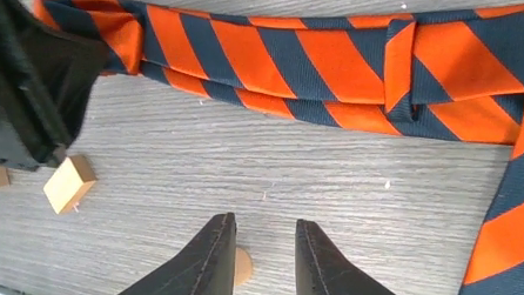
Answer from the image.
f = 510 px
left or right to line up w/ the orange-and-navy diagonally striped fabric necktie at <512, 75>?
Right.
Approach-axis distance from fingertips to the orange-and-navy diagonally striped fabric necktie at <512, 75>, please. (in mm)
Roughly 78 millimeters.
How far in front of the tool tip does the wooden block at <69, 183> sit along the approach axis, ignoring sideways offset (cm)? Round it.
Roughly 16 centimeters.
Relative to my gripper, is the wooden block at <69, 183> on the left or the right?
Left.
